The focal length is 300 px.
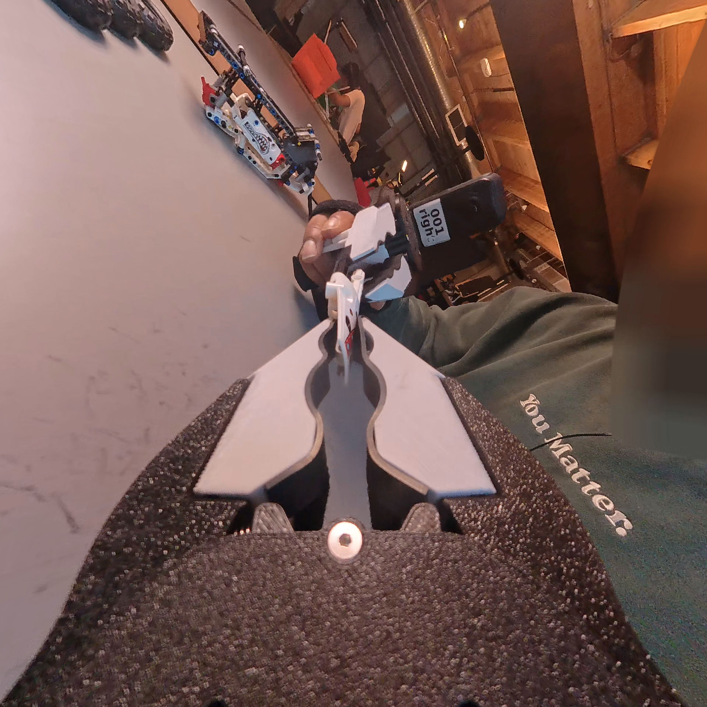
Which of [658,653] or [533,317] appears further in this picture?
[533,317]

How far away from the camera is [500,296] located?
0.436m

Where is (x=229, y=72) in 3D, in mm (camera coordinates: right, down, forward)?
(-148, -336, 354)

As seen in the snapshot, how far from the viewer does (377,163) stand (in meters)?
3.165

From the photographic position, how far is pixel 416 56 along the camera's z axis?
4857mm

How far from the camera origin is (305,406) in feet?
0.281

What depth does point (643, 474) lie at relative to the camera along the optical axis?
21.3cm

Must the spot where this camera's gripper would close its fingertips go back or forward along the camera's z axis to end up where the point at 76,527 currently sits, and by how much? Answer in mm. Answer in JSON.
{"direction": "back", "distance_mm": 52}

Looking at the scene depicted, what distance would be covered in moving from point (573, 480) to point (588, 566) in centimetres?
22.7

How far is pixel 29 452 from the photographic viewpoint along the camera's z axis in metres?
0.100

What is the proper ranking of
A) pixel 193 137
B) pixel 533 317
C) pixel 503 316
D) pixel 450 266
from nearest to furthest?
pixel 193 137 → pixel 533 317 → pixel 503 316 → pixel 450 266

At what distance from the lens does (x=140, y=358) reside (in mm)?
148

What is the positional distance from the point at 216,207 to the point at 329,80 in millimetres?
3043

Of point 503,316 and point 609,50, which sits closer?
point 503,316

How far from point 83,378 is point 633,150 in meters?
5.201

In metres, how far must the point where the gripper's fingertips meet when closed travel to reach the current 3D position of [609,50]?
4.686

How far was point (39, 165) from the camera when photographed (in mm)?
154

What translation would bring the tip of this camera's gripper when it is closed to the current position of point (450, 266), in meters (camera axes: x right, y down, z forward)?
(0.385, -0.333, 1.029)

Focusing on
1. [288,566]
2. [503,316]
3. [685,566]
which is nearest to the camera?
[288,566]

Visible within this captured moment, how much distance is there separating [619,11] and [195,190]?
4.630 metres

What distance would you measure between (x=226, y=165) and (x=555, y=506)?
42.3 cm

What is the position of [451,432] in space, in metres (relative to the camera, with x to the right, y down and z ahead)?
(0.026, 0.021, 0.078)

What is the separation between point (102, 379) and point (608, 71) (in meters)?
4.807

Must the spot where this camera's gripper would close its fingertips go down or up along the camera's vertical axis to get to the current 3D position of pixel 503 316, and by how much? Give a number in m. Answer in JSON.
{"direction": "up", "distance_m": 0.034}

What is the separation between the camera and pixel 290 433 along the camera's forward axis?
0.077 meters

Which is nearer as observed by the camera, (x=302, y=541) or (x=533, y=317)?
(x=302, y=541)

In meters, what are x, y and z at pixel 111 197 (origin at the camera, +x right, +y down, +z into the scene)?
(-0.149, -0.096, 0.182)
